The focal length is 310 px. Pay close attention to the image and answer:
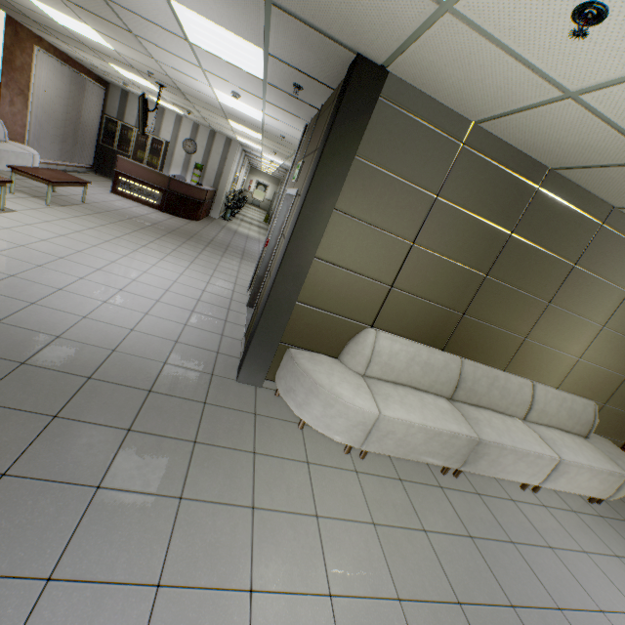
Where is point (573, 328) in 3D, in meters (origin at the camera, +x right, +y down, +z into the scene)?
(3.36, 0.21, 4.02)

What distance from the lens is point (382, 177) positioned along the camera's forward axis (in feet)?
9.73

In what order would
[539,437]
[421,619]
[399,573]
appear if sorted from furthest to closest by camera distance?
[539,437] → [399,573] → [421,619]

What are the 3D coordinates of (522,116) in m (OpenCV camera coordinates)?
(1.65, -1.54, 2.46)

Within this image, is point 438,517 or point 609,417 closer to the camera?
point 438,517

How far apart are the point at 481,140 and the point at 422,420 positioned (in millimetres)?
2763

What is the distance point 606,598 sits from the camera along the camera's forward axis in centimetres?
274

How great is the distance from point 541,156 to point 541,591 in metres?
3.79

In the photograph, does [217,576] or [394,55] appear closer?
[217,576]

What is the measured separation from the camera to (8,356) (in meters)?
2.60

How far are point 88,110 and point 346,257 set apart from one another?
1285cm

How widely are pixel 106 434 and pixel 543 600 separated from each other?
362 centimetres

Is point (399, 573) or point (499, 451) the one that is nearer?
point (399, 573)

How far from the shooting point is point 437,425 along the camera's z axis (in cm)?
312

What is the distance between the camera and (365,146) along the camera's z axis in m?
2.85

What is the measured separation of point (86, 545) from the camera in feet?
5.48

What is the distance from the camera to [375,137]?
283 cm

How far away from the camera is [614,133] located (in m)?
2.18

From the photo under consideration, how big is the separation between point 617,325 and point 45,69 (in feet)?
45.4

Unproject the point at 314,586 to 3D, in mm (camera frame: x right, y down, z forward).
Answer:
(15, 1684, 1921)

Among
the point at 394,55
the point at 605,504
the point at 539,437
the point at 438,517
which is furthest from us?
the point at 605,504

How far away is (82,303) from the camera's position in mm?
3748

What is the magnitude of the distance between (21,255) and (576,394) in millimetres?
7954
